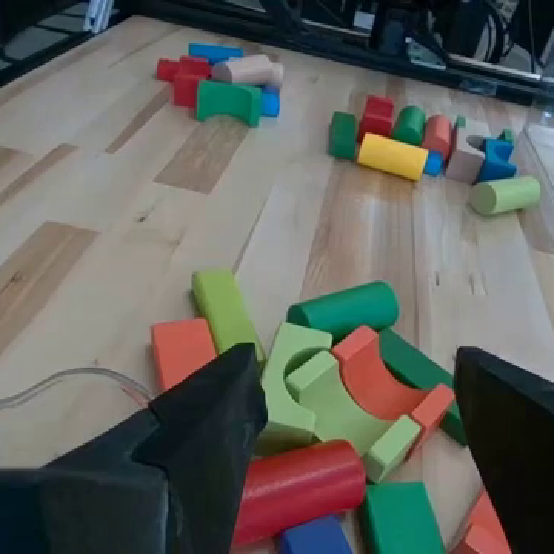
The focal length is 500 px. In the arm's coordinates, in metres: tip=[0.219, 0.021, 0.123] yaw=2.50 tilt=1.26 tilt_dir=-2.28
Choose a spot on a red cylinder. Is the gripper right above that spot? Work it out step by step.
Red cylinder: pixel (307, 483)
Going straight down, the gripper lands: below the image
Offset right in the image ≈ 0.006 m
Offset up in the image ≈ 0.031 m
Image right, in the arm's axes = (cos(yaw), sin(yaw)) = (cos(2.50), sin(2.50)) = (-0.801, 0.598)
Image up, in the arm's axes = (-sin(yaw), cos(yaw)) = (-0.598, -0.801)
Move = offset right × image right + offset up × image up = 0.006 × (-0.801, 0.598) + 0.031 × (-0.598, -0.801) = (-0.023, -0.021) m
Goal = tip + move = (0.219, 0.021) + (-0.023, -0.021) = (0.196, 0.000) m
Length of the move = √((-0.023)² + (-0.021)²) = 0.031 m
Lined up (within 0.02 m)? 0.031 ≥ 0.02, so no
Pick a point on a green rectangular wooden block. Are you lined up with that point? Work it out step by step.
Green rectangular wooden block: pixel (399, 522)
Going straight down, the gripper lands: below the image
Offset right in the image ≈ 0.048 m
Offset up in the image ≈ 0.023 m
Image right, in the arm's axes = (cos(yaw), sin(yaw)) = (cos(2.50), sin(2.50)) = (-0.801, 0.598)
Image up, in the arm's axes = (-sin(yaw), cos(yaw)) = (-0.598, -0.801)
Move = offset right × image right + offset up × image up = 0.048 × (-0.801, 0.598) + 0.023 × (-0.598, -0.801) = (-0.052, 0.010) m
Goal = tip + move = (0.219, 0.021) + (-0.052, 0.010) = (0.167, 0.031) m
Length of the move = √((-0.052)² + 0.010²) = 0.053 m
Lined up (within 0.02 m)? 0.053 ≥ 0.02, so no
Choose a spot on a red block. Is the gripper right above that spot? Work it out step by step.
Red block: pixel (377, 113)
Going straight down, the gripper lands: below the image
Offset right in the image ≈ 0.065 m
Offset up in the image ≈ 0.396 m
Image right, in the arm's axes = (cos(yaw), sin(yaw)) = (cos(2.50), sin(2.50)) = (-0.801, 0.598)
Image up, in the arm's axes = (-sin(yaw), cos(yaw)) = (-0.598, -0.801)
Move = offset right × image right + offset up × image up = 0.065 × (-0.801, 0.598) + 0.396 × (-0.598, -0.801) = (-0.289, -0.278) m
Goal = tip + move = (0.219, 0.021) + (-0.289, -0.278) = (-0.070, -0.257) m
Length of the move = √((-0.289)² + (-0.278)²) = 0.401 m
Lined up (within 0.02 m)? 0.401 ≥ 0.02, so no
